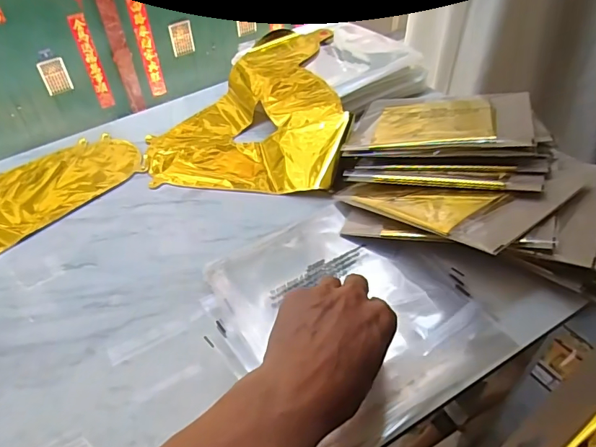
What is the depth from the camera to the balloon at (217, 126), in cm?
67.0
